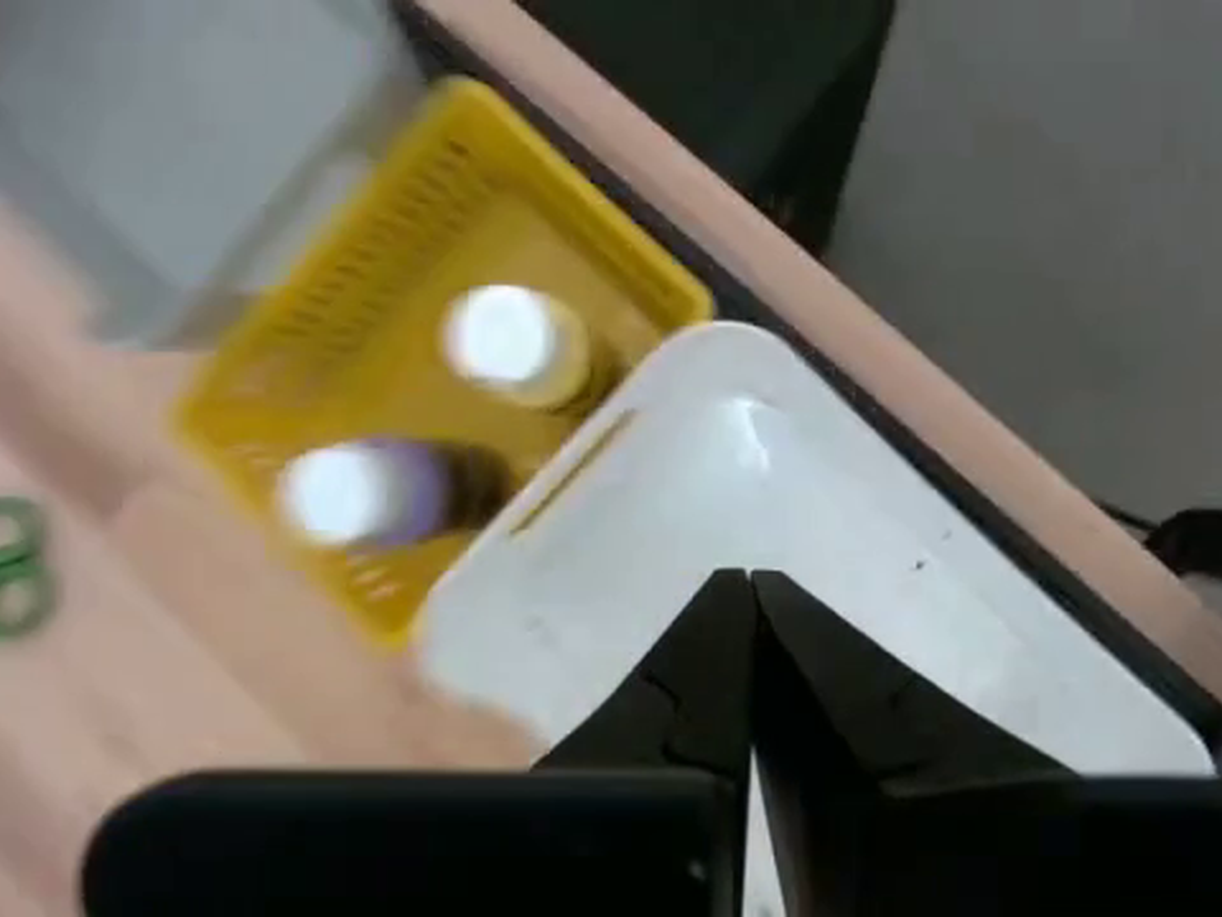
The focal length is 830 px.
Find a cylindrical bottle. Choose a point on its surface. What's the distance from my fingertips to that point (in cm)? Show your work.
Where the fingertips would meet: at (752, 601), depth: about 10.9 cm
Cylindrical bottle: at (370, 492), depth: about 21.8 cm
Forward = object depth - fingertip depth = 21.8 - 10.9 = 10.9 cm
Right of the fingertips: about -9.0 cm
Down from the fingertips: about -1.0 cm
Distance = sqrt(forward^2 + right^2 + down^2) = sqrt(10.9^2 + (-9.0)^2 + (-1.0)^2) = 14.2 cm
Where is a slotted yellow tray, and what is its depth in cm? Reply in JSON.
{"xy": [477, 212], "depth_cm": 31.0}
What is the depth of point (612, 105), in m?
0.32
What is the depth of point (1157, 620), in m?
0.29
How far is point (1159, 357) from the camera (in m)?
1.12
